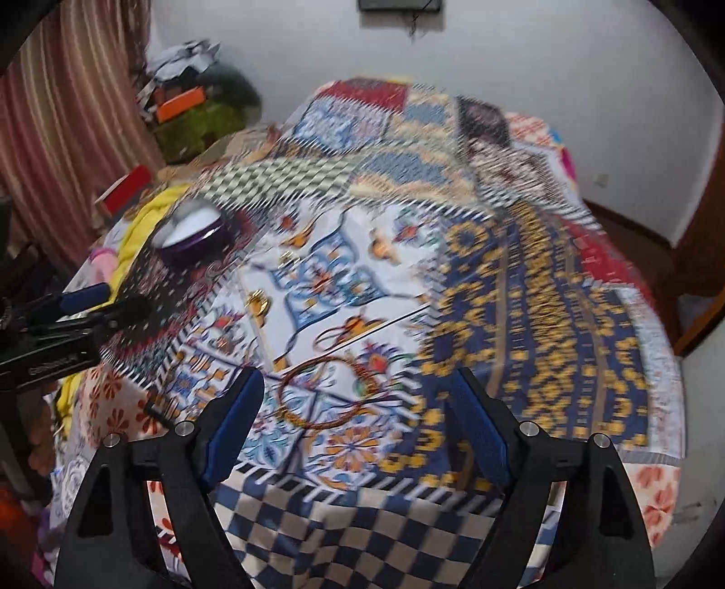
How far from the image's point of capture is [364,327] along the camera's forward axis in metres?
0.221

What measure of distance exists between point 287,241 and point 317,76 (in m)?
1.490

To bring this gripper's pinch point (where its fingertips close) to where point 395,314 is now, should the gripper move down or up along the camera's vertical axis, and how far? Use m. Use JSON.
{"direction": "up", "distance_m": 0.025}

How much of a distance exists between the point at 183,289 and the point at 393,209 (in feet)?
0.775

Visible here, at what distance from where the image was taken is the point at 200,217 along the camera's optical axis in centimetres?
31.2

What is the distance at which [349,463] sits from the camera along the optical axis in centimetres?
15.0

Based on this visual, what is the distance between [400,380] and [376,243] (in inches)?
5.49

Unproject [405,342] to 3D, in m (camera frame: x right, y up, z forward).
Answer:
(0.040, -0.033, 0.211)

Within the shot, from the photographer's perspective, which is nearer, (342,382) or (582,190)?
(342,382)

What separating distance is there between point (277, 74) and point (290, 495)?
1841mm

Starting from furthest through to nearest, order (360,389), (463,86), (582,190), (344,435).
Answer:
(582,190)
(463,86)
(360,389)
(344,435)

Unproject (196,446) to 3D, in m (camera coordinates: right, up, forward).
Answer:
(-0.044, -0.041, 0.062)

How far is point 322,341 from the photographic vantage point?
213 mm

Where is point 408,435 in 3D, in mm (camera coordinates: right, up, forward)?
(29, -71, 133)

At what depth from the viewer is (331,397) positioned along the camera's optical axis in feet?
0.607

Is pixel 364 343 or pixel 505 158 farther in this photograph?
pixel 505 158

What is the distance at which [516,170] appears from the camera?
0.487 m

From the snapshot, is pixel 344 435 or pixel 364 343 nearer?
pixel 344 435

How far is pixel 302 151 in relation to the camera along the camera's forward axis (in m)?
0.534

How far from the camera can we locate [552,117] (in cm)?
93.3

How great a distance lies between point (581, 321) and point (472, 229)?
14.7 centimetres

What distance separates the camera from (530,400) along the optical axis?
120 mm

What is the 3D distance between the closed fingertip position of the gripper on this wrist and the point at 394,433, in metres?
0.058

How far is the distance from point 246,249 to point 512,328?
0.267m

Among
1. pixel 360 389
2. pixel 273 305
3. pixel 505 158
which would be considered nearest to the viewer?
pixel 360 389

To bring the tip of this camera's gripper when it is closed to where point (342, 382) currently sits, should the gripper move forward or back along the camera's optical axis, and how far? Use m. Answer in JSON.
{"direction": "forward", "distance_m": 0.063}

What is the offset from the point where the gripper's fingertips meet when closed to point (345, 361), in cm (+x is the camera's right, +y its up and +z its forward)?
(-0.7, -0.9, 7.3)
